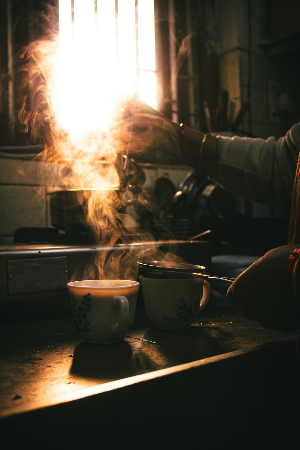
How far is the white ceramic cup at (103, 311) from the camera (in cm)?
60.1
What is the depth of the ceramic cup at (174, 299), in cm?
69.5
